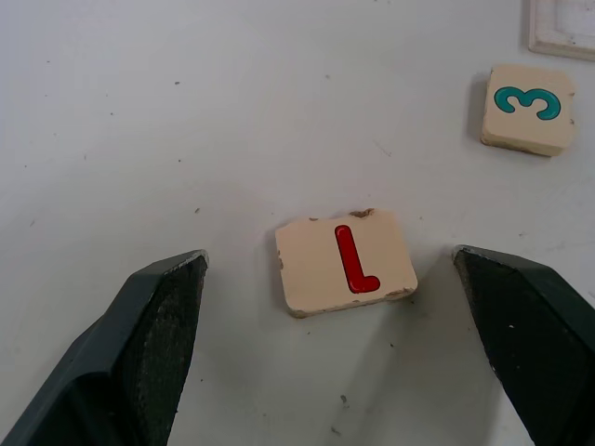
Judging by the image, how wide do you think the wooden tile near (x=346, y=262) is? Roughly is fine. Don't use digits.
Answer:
four centimetres
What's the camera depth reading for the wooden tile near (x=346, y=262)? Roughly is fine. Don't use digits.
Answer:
ten centimetres
